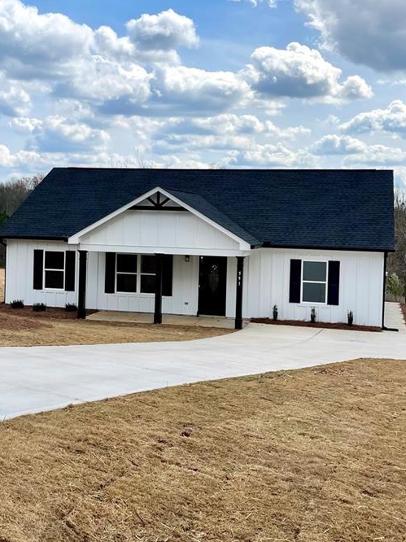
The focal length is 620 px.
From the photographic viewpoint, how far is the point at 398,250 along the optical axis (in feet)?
115

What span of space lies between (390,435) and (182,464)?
9.14 feet

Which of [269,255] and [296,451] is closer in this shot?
[296,451]

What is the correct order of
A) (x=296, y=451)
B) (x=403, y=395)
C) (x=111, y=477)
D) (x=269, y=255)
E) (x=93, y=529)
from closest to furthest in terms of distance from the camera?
(x=93, y=529), (x=111, y=477), (x=296, y=451), (x=403, y=395), (x=269, y=255)

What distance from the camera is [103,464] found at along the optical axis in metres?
5.76

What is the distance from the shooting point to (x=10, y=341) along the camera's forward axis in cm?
1295

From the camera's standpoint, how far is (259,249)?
2042 centimetres

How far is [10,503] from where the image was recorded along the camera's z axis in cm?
487

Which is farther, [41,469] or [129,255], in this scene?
[129,255]

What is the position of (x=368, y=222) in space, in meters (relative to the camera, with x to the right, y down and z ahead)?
(5.53, -1.61, 20.51)

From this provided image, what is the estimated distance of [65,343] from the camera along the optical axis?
13452 millimetres

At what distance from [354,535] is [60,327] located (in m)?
12.6

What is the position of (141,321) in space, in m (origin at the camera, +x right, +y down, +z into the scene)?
(-1.93, 1.56, 19.46)

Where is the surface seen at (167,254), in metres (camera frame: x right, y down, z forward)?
(-1.13, -0.53, 19.54)

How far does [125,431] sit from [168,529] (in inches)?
82.5

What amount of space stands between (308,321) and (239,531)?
1556 centimetres

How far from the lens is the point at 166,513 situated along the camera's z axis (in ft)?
16.2

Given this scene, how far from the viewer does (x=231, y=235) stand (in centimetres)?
1833

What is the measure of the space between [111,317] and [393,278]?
53.7 ft

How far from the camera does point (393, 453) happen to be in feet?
21.8

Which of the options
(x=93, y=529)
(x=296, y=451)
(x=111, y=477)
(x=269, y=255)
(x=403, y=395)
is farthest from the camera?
(x=269, y=255)

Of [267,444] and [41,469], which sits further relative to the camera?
[267,444]

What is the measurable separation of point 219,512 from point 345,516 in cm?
104
